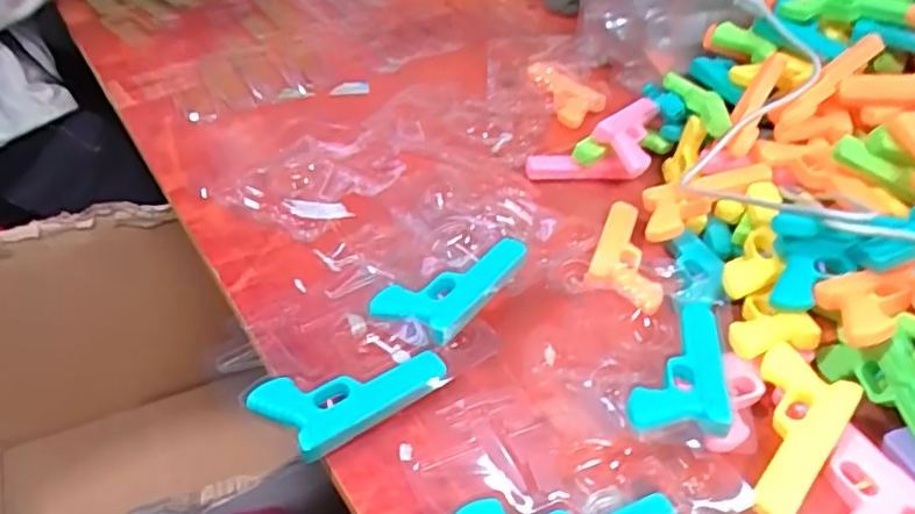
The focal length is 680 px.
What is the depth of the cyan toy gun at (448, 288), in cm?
48.8
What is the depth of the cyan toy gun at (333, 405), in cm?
44.3
